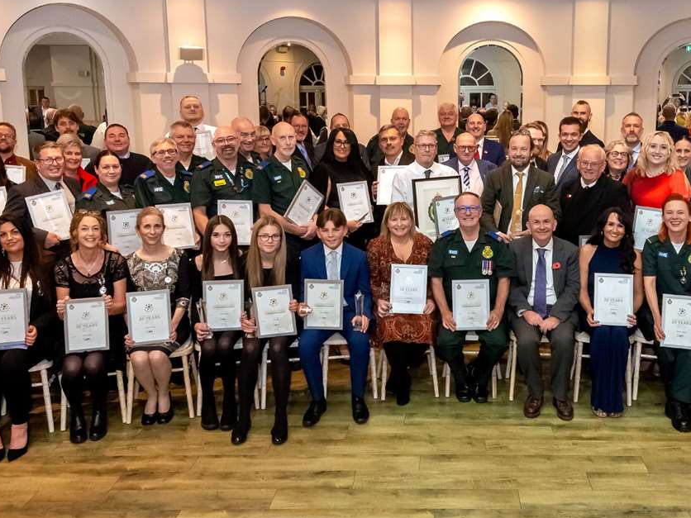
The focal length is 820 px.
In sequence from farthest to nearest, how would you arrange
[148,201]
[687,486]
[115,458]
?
[148,201] → [115,458] → [687,486]

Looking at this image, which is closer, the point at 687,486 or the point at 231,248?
the point at 687,486

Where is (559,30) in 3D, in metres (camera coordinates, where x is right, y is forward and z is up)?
(2.92, 10.83, 3.13)

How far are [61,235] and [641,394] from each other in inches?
171

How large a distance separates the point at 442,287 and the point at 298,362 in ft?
5.30

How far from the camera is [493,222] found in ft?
20.3

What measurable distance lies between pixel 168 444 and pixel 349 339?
1329mm

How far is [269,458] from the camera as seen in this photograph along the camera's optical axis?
5.17 meters

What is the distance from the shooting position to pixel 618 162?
19.9 ft

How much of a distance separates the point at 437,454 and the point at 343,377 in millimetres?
1674

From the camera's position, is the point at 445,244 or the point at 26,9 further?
the point at 26,9

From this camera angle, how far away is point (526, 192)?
623 cm

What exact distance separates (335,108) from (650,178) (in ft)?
20.9

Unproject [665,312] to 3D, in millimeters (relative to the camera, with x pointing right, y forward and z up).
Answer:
(2164, 5281, -367)

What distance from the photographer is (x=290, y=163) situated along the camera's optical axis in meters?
6.67

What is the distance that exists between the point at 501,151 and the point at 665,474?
3.85 meters

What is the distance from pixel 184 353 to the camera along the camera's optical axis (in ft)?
18.9

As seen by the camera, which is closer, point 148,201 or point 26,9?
point 148,201

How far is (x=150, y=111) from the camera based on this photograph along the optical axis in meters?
10.8

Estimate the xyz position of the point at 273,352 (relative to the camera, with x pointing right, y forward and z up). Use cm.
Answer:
(-46, 560, -62)

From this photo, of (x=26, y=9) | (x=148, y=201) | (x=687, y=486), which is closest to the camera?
(x=687, y=486)

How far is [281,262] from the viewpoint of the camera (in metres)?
5.75

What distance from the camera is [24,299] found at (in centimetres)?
538
